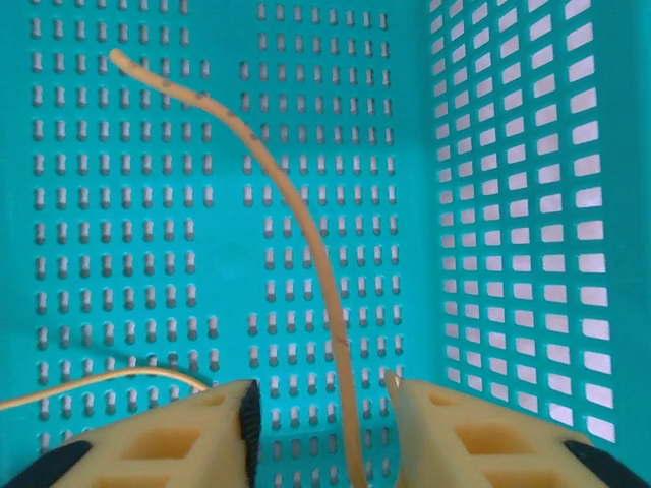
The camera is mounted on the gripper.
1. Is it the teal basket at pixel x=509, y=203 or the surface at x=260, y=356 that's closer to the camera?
The teal basket at pixel x=509, y=203.
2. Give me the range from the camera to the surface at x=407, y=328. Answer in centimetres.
20.1 cm.
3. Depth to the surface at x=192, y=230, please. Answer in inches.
7.3 in.
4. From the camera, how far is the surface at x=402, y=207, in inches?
7.9 in.
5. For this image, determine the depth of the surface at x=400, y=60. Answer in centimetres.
20.4 cm.
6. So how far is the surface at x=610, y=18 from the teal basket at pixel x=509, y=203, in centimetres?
6.6 cm.
